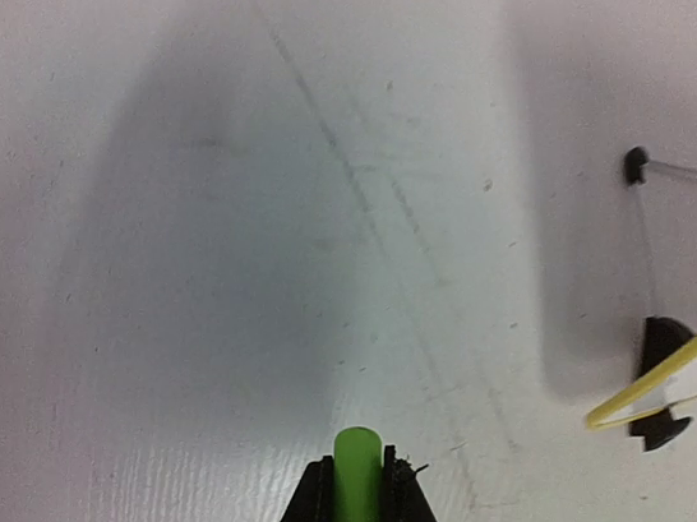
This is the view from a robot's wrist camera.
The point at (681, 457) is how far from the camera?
21.2 centimetres
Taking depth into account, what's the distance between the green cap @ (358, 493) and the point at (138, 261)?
11.9 centimetres
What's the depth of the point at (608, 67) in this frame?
22.4 centimetres
